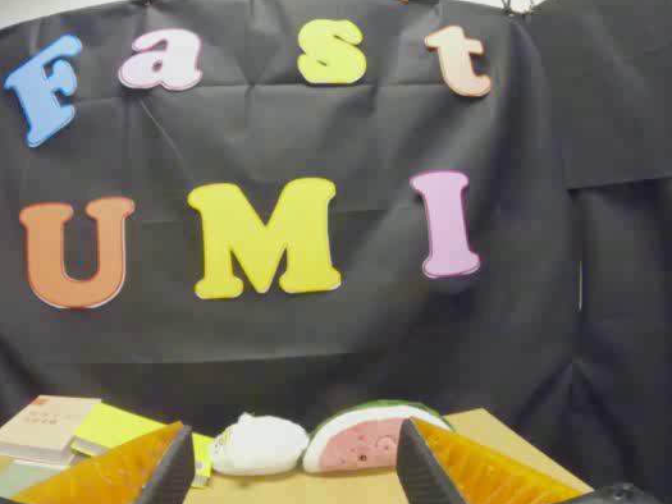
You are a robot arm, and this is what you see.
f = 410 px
Operator: How much extra distance from the camera does the surface at (599, 169) have compared with the surface at (68, 91)?
Robot: 14.6 centimetres
Operator: Who's farther from the camera here, the surface at (341, 488) or the surface at (543, 283)?
Robot: the surface at (543, 283)
Operator: I want to know how far the surface at (444, 77) is from the camera.
Robot: 106.9 centimetres
Operator: Depth of the surface at (346, 230) from the viewer?
Robot: 98.0 centimetres
Operator: How far is the surface at (346, 230) away from the surface at (341, 488)?
Robot: 64.6 centimetres
